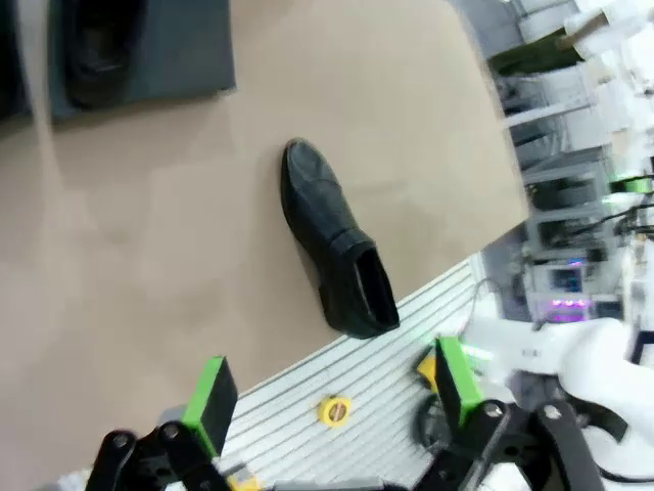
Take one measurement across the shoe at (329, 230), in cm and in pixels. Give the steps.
True span ~ 26.9 cm
Edges: (293, 140), (373, 337)
Apparent span = sqrt((373 - 293)**2 + (337 - 140)**2) = 213 px
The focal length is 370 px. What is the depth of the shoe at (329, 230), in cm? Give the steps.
Depth = focal length * true span / apparent span = 370 * 26.9 / 213 = 46.7 cm
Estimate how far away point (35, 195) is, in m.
0.314
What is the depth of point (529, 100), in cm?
223.8
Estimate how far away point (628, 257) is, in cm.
193.7
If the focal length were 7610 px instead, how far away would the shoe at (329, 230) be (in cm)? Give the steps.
Depth = focal length * true span / apparent span = 7610 * 26.9 / 213 = 961.1 cm
